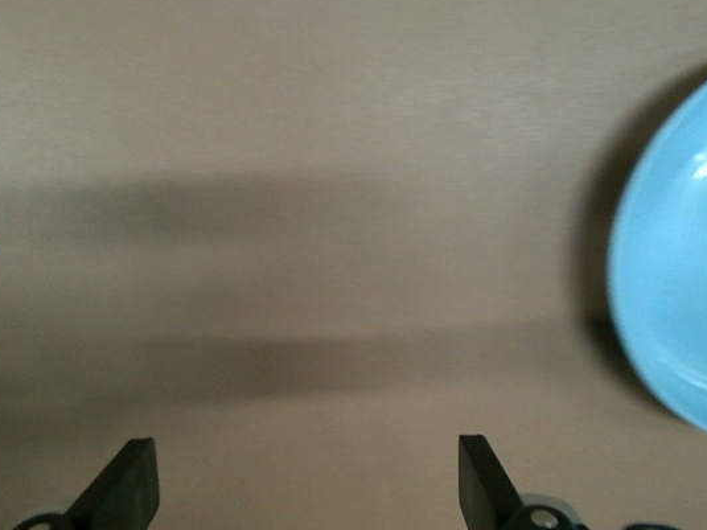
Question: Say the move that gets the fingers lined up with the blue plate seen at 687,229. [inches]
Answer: 7.1 to the right; 2.5 up

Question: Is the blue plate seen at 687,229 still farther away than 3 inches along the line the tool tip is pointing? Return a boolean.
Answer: True

